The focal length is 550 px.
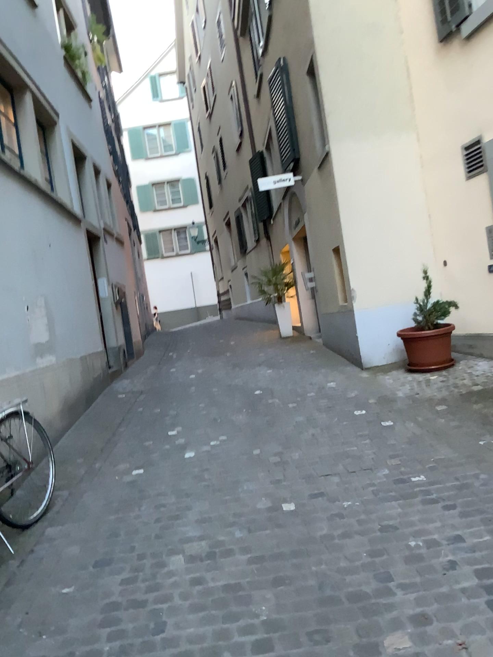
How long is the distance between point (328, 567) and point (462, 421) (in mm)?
2139

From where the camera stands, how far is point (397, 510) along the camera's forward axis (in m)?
2.86

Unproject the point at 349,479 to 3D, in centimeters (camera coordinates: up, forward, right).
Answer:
(-97, 335, 64)

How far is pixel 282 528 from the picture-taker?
9.30 feet

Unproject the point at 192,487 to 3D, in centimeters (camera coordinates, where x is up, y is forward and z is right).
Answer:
(-109, 359, -35)

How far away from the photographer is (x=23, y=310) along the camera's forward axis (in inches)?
177

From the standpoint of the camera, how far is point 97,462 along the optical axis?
4418mm

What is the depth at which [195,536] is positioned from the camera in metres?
2.88

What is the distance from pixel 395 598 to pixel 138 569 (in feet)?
3.95

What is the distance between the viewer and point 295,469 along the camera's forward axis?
3.65 meters

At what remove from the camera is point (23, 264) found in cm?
459

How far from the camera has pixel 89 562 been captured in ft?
9.05

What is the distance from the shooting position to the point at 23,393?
4453 mm

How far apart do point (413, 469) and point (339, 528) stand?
0.84 m

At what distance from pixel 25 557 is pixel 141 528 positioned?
0.61 meters

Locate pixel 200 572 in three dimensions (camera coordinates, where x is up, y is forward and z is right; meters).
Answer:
(-1.16, 2.52, -0.21)
